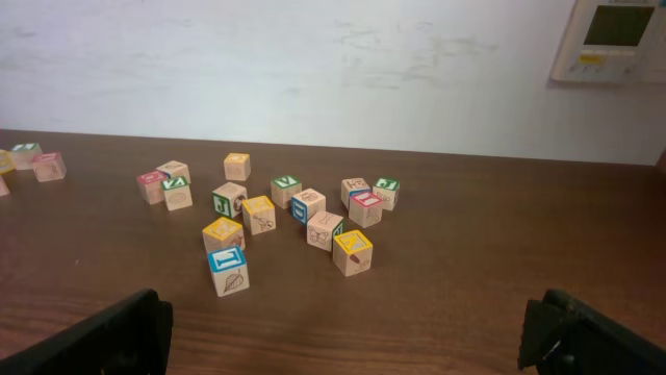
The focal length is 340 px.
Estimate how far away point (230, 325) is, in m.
0.284
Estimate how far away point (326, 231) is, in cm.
35.7
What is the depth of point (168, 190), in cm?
41.7
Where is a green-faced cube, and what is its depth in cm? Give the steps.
Location: (387, 186)
Endpoints: (383, 208), (387, 178)
Size in the image = sqrt((387 - 383)**2 + (208 - 178)**2) = 30 px
Physical size ~ 4.0 cm
Distance from the camera = focal length * physical size / size in the image = 340 * 4.0 / 30 = 45.3 cm
